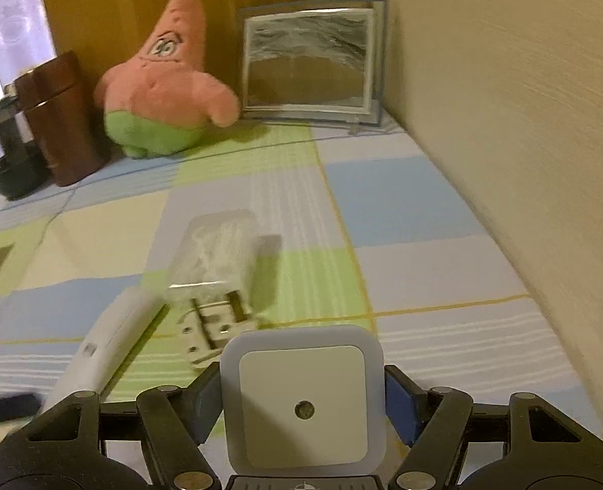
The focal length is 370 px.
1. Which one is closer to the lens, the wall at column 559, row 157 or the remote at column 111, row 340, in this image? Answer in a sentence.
The wall sits closer.
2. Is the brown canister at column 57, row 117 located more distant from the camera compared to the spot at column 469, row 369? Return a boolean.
true
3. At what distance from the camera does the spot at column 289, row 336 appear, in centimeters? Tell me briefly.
Estimated at 12.5 centimeters.
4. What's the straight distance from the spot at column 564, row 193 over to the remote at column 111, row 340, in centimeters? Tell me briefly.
Straight line: 30.7 centimeters.
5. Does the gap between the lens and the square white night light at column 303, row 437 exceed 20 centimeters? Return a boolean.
false
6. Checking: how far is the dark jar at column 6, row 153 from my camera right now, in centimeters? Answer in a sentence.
The depth is 46.7 centimeters.
